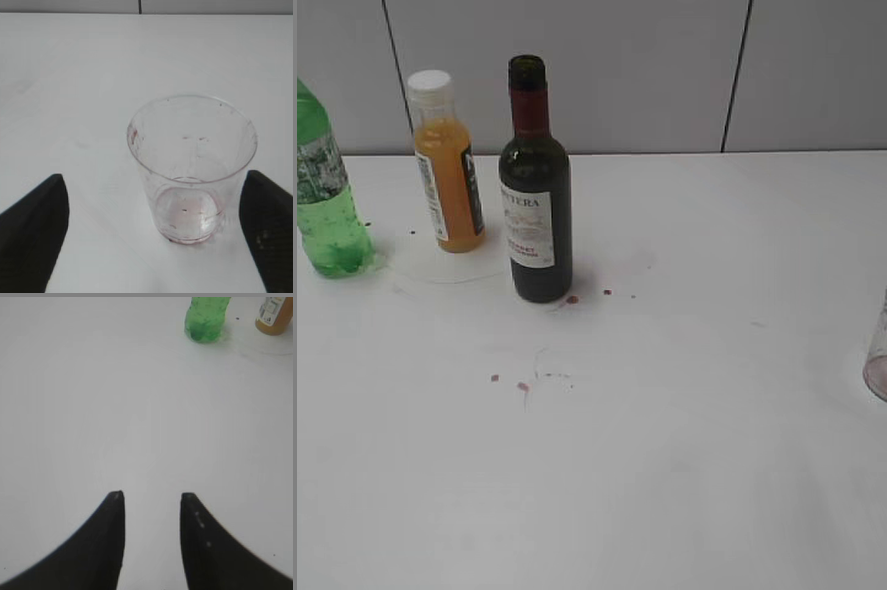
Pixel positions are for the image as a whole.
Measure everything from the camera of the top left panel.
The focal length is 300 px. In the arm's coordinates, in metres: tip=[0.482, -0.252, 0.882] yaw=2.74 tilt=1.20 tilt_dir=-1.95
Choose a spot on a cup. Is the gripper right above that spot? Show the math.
Cup: at (192, 165)
Going straight down, the gripper lands at: (166, 285)
Gap right in the image ≈ 0.026 m
Gap up in the image ≈ 0.094 m
Image right, in the arm's axes = (cos(yaw), sin(yaw)) = (cos(2.74), sin(2.74)) = (-0.920, 0.391)
Image up, in the arm's axes = (-sin(yaw), cos(yaw)) = (-0.391, -0.920)
Move = gap right * image right + gap up * image up = 0.026 * (-0.920, 0.391) + 0.094 * (-0.391, -0.920) = (-0.061, -0.076) m
Goal = tip + move = (0.482, -0.252) + (-0.061, -0.076) = (0.421, -0.328) m
Distance to move = sqrt((-0.061)^2 + (-0.076)^2) = 0.097 m
Lined up (within 0.02 m)? 0.097 >= 0.02, so no
